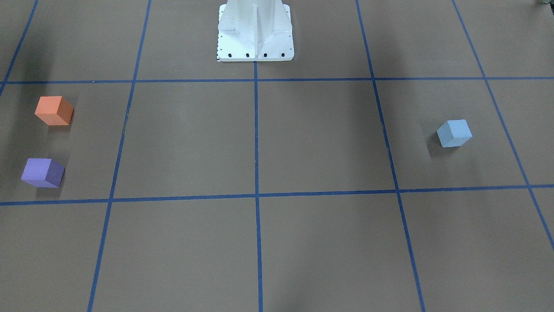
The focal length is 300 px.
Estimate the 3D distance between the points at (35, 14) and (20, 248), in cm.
83.5
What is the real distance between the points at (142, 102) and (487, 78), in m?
1.171
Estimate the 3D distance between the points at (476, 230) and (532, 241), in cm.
15.3
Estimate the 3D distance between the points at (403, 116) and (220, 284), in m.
0.739
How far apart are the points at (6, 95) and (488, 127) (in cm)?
152.0
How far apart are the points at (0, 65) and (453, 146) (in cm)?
146.4
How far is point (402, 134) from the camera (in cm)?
93.3
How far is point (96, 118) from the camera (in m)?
0.912
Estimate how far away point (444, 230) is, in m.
0.814
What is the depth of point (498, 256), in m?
0.792
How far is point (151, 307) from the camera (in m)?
0.707
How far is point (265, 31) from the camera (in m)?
1.014
